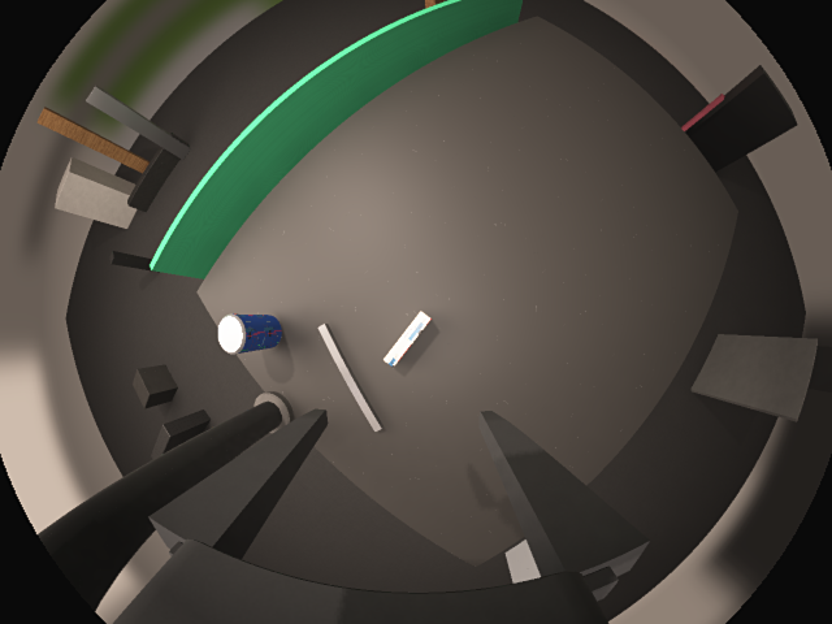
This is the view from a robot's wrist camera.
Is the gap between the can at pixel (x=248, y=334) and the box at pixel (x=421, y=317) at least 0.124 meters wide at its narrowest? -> yes
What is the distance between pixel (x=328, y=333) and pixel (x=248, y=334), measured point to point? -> 0.141 meters
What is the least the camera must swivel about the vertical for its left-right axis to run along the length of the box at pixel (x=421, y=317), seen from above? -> 52°
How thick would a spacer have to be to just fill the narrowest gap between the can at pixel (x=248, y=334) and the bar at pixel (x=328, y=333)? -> 0.085 meters
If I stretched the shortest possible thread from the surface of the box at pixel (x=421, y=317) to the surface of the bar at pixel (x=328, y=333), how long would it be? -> 0.072 meters
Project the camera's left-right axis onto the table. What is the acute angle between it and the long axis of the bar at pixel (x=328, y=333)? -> 62°
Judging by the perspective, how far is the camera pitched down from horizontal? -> 86°
